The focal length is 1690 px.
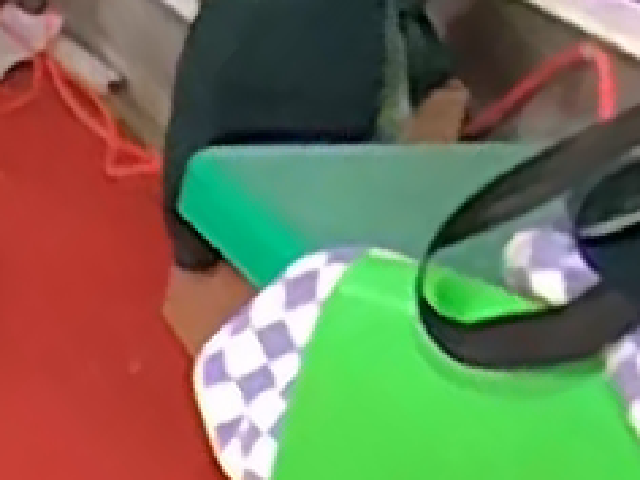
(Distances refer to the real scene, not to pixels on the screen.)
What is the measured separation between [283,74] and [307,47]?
0.04m

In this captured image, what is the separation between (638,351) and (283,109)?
2.735 ft

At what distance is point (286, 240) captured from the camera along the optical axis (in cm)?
94.2

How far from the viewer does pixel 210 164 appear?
39.53 inches

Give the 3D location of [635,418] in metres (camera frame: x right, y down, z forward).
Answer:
(0.123, 0.070, 0.672)

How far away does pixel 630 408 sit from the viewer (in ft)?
2.22

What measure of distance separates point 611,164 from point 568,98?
797 millimetres

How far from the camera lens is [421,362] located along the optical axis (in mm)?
768

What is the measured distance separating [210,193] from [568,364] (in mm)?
336

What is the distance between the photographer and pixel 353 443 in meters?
0.81

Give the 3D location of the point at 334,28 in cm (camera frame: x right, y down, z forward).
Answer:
(1.2, -17.9, 143.5)

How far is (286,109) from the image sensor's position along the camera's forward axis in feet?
4.88

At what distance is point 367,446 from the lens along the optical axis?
801mm

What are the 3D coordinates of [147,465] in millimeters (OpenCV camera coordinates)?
(-138, 180, 1348)

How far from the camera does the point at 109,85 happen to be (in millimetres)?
2364

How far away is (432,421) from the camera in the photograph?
2.520 ft

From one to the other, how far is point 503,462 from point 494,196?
0.12 metres
